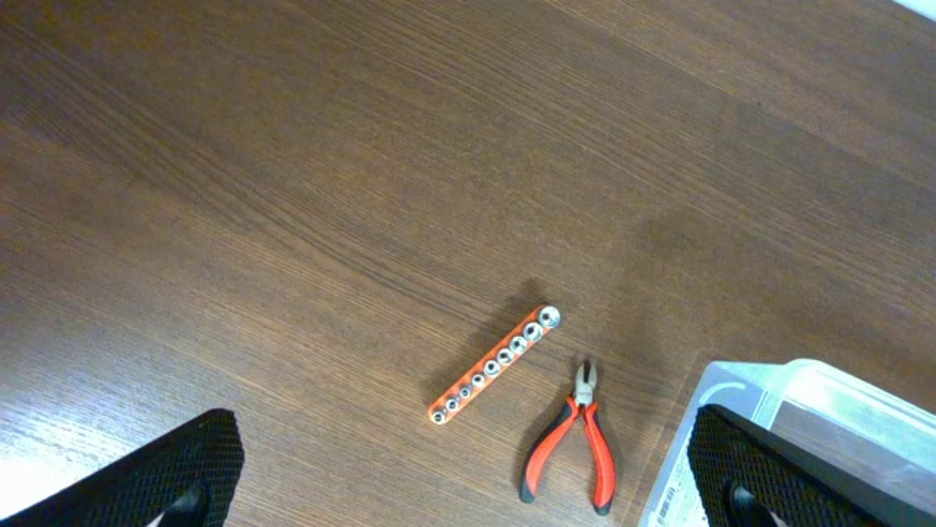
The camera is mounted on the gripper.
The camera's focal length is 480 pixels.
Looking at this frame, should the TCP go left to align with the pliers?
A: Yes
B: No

B: No

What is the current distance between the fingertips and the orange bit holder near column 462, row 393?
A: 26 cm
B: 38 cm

A: 26 cm

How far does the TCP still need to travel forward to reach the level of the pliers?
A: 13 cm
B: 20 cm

B: 20 cm

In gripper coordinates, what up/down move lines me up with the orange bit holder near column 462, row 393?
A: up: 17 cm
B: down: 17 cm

B: down: 17 cm

